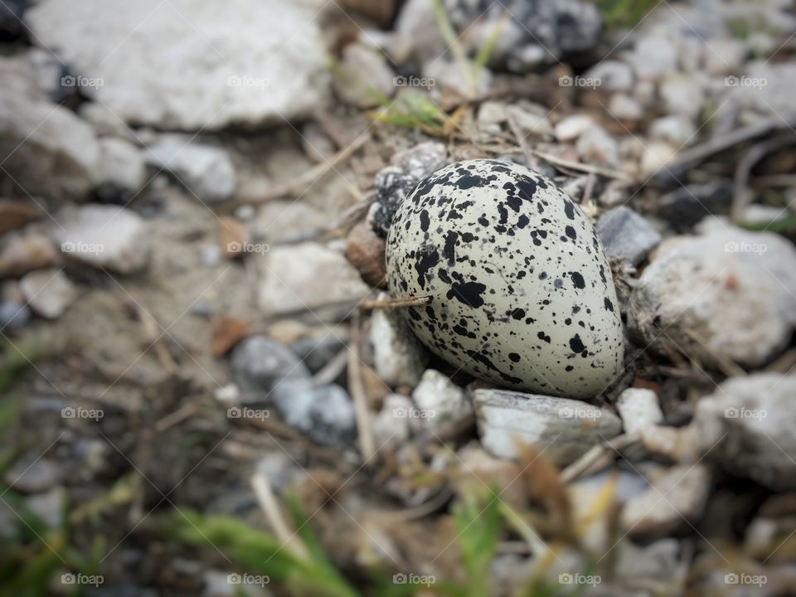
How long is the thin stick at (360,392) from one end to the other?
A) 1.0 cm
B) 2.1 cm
B
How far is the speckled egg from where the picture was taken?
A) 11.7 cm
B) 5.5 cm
A
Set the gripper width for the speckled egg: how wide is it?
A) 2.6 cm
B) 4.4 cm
A
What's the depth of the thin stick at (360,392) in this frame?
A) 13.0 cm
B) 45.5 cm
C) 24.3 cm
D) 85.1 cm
A
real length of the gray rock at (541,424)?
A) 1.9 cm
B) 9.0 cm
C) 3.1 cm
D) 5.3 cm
A
